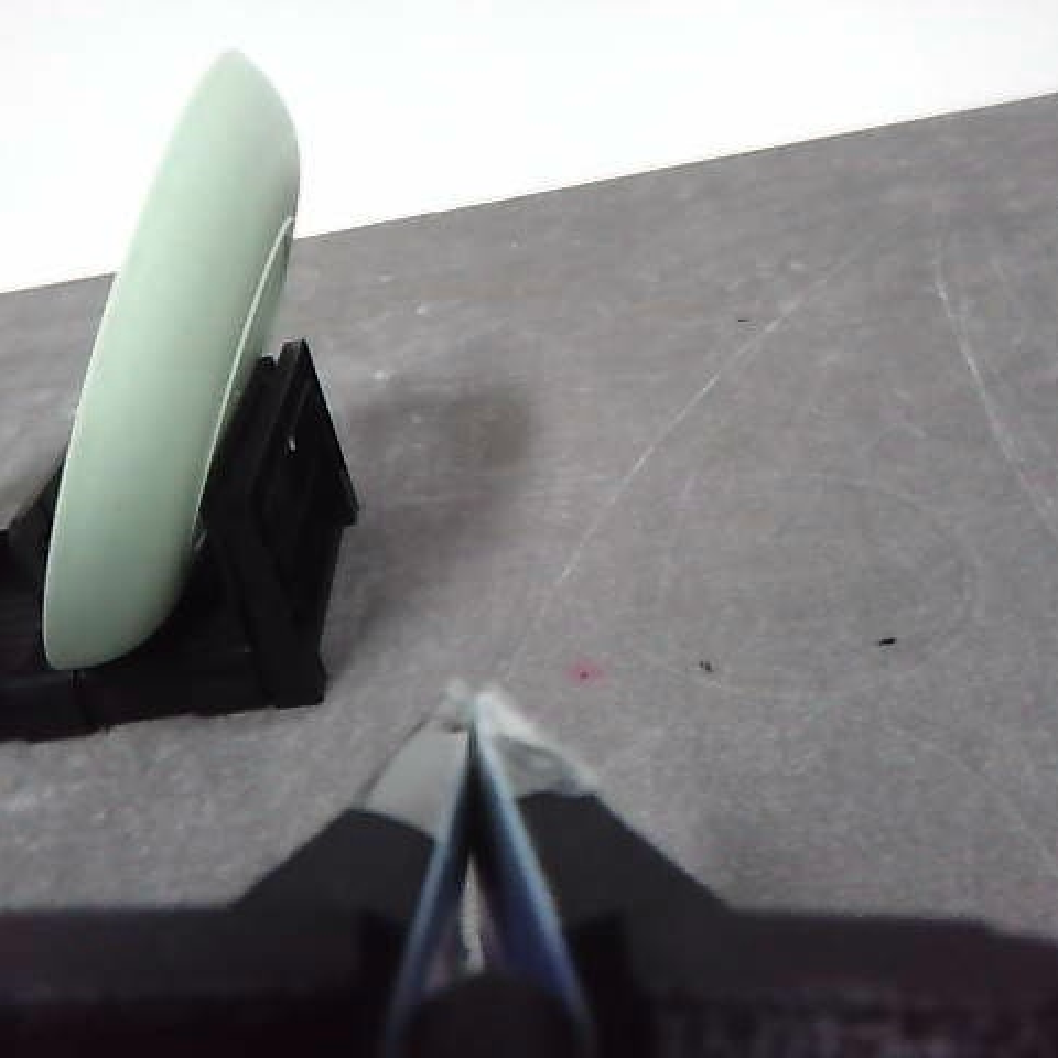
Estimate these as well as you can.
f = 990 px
Question: What's the biggest dimension of the pale green plate in m? Roughly is fine.
Answer: About 0.17 m.

